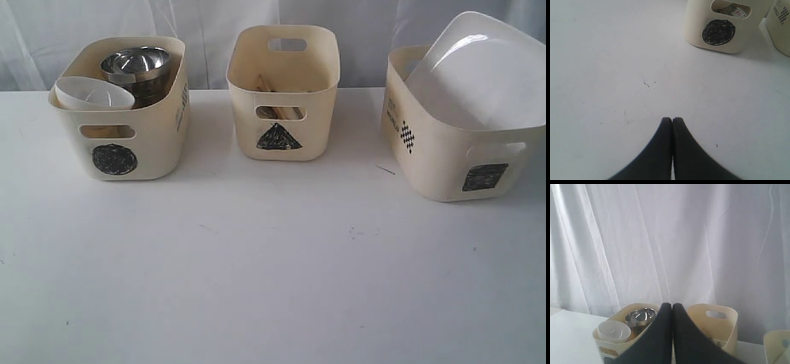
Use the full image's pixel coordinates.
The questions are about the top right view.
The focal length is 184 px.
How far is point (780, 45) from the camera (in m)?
0.443
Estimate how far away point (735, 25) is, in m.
0.346
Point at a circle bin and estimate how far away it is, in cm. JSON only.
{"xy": [722, 26], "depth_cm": 35.3}
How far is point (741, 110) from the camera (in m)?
0.303
